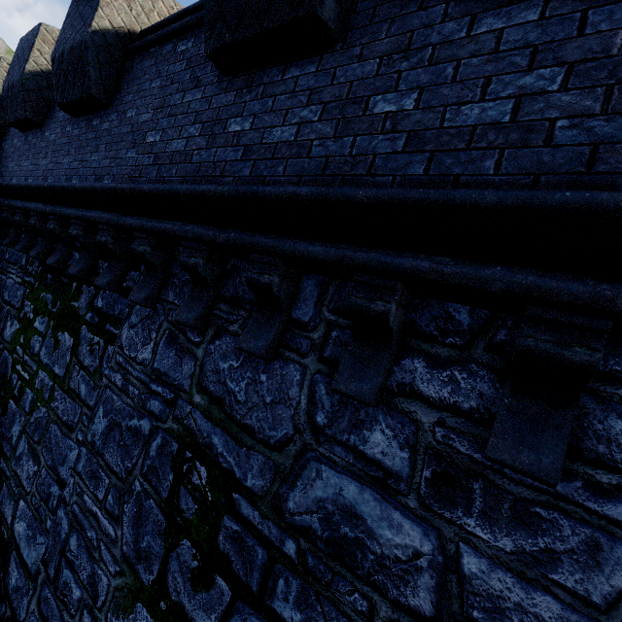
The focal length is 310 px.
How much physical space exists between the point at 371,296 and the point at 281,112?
5.99 ft

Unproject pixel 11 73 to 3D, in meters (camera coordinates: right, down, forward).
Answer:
(-6.13, -4.86, 6.36)

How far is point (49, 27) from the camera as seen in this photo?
6023 mm

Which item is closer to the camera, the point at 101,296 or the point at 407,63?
the point at 407,63

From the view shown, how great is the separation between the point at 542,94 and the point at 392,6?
139cm

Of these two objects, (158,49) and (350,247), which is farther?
(158,49)

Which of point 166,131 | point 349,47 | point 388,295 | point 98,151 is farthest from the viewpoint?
point 98,151

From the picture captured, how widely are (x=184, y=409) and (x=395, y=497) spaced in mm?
2239

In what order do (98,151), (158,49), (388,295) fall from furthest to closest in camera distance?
(98,151), (158,49), (388,295)

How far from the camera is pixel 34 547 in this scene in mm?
4219

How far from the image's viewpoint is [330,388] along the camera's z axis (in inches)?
87.8

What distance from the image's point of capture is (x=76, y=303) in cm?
504

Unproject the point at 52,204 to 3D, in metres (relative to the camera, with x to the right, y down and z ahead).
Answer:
(-4.57, -1.88, 5.50)

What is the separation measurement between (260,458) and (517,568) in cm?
183

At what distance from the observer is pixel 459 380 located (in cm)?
200

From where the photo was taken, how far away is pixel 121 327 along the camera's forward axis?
13.8 feet

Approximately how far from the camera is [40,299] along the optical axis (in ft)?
19.2

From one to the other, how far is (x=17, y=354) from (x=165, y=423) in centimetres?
477

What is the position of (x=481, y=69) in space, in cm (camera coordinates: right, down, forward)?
(99, -141, 181)

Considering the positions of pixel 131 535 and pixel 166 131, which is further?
pixel 166 131

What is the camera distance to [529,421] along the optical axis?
5.45ft

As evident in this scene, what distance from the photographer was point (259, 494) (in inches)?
102

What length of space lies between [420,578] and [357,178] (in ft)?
8.40
